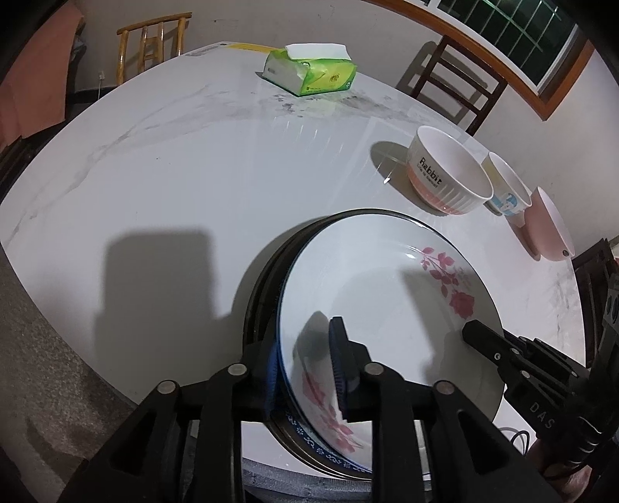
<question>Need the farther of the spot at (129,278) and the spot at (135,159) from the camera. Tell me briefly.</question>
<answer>It would be the spot at (135,159).</answer>
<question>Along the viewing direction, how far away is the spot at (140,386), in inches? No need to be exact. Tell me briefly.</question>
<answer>About 4 in.</answer>
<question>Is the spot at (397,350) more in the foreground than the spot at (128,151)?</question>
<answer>yes</answer>
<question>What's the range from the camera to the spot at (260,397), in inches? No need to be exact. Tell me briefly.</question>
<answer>It's about 3 in away.</answer>
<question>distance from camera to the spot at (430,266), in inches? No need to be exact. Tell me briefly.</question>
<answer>About 7 in from the camera.</answer>
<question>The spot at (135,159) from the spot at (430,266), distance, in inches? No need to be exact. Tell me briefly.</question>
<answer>About 12 in apart.</answer>
